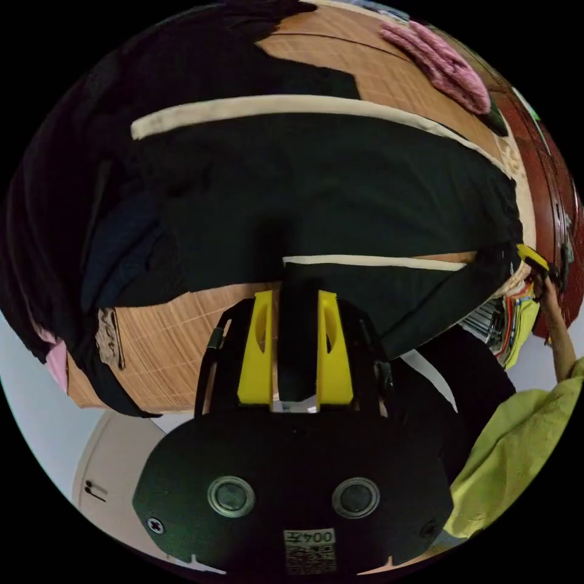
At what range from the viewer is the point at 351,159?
0.187 metres

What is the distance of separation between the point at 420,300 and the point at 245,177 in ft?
1.145

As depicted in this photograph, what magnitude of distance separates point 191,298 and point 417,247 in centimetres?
37.7

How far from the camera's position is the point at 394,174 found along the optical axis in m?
0.199

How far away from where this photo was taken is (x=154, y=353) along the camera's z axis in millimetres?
243

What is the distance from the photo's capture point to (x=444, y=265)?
10.30 inches

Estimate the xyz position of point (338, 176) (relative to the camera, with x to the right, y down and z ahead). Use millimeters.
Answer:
(59, -163, 194)

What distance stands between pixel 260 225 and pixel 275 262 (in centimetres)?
5.1

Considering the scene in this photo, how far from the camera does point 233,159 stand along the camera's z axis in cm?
14.6

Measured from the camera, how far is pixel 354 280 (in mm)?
244

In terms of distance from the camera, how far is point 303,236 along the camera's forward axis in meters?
0.215

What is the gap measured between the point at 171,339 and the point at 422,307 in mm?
463

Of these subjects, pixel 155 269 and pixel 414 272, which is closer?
pixel 155 269

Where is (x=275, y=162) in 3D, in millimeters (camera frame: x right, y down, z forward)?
(-23, -167, 172)

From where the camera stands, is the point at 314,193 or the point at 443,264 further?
the point at 443,264

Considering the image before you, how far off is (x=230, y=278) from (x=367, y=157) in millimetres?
263

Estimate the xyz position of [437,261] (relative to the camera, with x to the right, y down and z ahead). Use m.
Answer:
(0.275, -0.070, 0.258)

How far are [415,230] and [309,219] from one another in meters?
0.187

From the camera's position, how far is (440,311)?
0.289m

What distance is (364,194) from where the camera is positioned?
0.677 feet

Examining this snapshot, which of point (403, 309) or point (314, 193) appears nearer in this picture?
point (314, 193)
